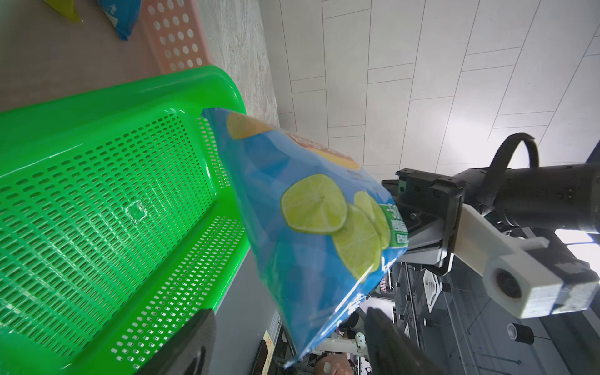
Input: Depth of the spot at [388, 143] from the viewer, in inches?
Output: About 31.5 inches.
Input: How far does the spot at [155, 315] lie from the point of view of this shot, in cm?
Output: Its depth is about 26.5 centimeters.
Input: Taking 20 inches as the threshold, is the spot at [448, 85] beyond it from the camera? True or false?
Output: true
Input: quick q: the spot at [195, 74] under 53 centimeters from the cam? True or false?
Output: true
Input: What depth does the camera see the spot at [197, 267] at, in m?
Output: It's roughly 0.319 meters from the lens.
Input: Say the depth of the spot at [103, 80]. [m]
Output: It's roughly 0.237 meters from the lens.
